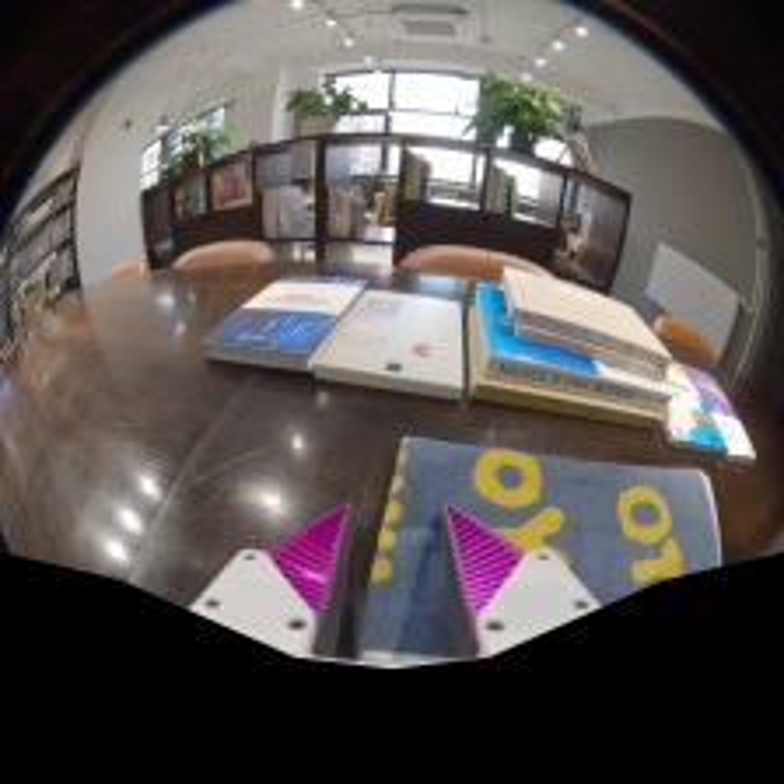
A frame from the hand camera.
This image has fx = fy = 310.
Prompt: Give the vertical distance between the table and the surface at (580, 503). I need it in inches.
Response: 0.7 in

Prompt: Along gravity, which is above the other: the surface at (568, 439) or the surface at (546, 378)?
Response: the surface at (546, 378)

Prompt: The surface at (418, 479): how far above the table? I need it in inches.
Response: 0.8 in

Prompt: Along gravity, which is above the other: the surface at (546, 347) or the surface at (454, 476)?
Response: the surface at (546, 347)

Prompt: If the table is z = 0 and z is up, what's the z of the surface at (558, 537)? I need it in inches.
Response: 0.7 in

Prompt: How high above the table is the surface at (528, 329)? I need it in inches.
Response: 2.5 in

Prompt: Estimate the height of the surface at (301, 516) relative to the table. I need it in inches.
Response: 0.0 in

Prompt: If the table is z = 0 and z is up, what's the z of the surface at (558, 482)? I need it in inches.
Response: 0.7 in

